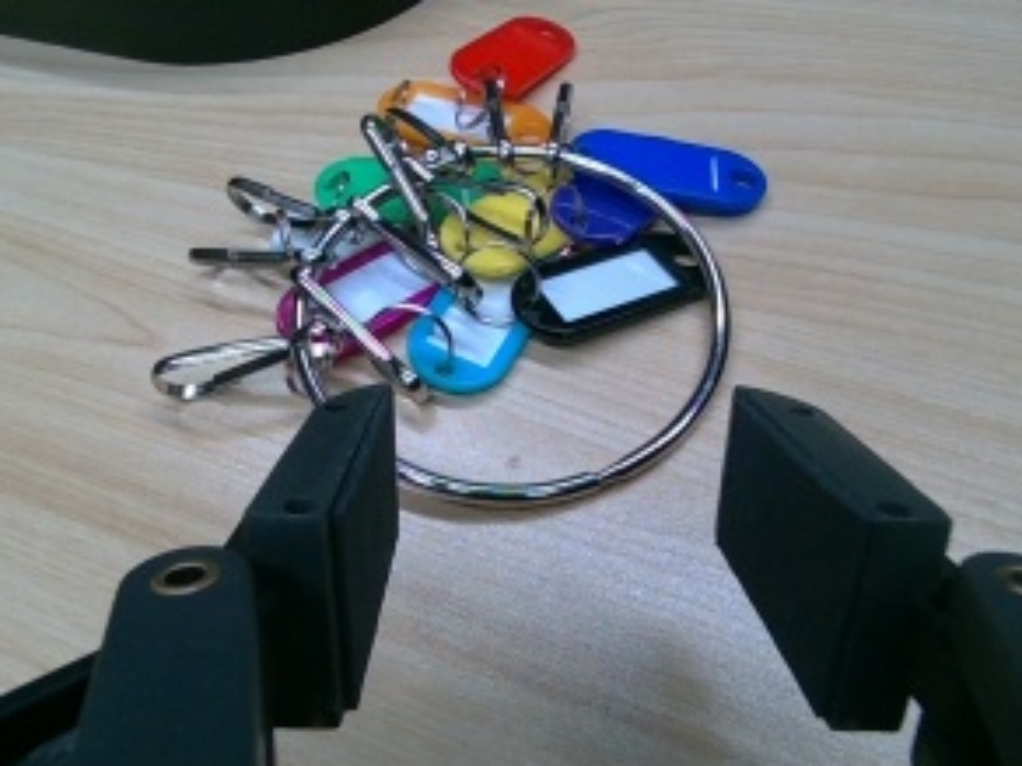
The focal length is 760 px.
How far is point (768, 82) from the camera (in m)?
0.208
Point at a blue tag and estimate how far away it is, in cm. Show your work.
Position in the image: (708, 180)
Edge pixels: (597, 158), (765, 192)
Size in pixels = sqrt((765 - 597)^2 + (192 - 158)^2) = 171 px
Physical size: about 4.0 cm
Distance = focal length * physical size / size in pixels = 760 * 4.0 / 171 = 17.8 cm
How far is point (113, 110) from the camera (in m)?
0.218
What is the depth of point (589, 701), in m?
0.118
